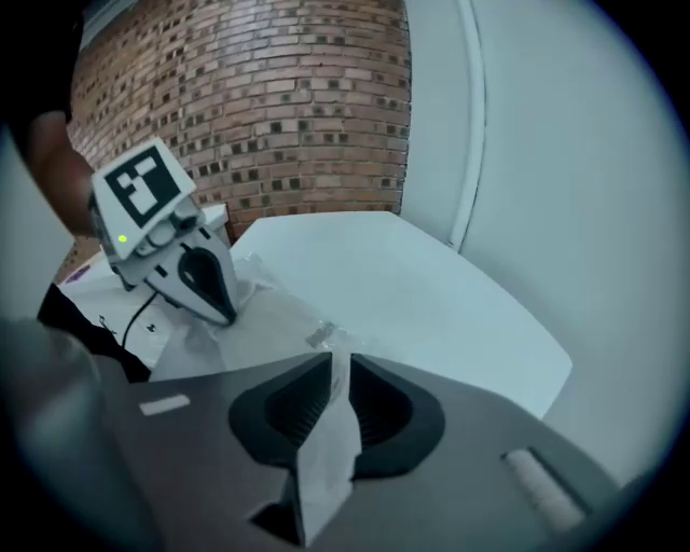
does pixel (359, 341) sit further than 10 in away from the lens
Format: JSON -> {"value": false}
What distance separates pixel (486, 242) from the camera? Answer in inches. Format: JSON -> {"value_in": 13.9}
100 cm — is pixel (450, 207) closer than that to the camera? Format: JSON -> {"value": true}
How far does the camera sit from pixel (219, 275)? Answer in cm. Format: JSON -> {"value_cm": 16.3}
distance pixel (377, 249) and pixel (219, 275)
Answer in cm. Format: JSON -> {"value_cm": 33.4}
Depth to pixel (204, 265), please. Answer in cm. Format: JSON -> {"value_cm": 15.9}
